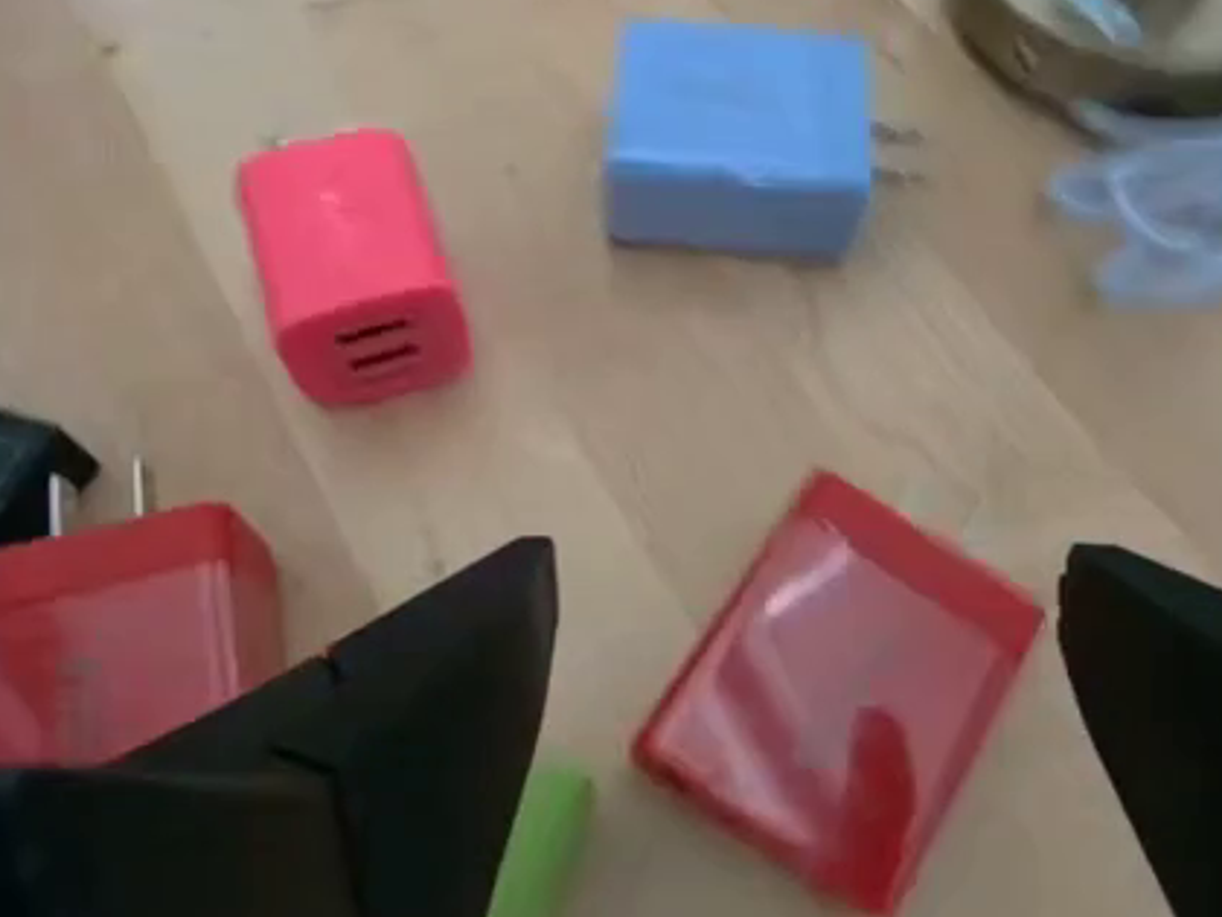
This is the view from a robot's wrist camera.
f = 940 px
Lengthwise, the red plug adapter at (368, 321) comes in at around 5cm.
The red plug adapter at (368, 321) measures 3cm across.
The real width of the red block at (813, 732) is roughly 4cm.
